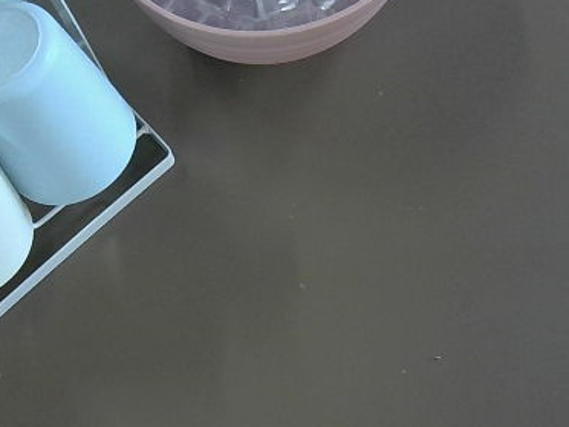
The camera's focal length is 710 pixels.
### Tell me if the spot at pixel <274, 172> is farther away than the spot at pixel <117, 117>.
yes

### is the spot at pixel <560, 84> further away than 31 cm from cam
yes

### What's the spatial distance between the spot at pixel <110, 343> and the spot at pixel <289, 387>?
11.2 cm

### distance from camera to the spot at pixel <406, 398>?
41.6 cm

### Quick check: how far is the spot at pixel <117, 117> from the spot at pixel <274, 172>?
13.0 cm

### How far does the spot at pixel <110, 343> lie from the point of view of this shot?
42.7 cm

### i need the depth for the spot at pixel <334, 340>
42.6 cm

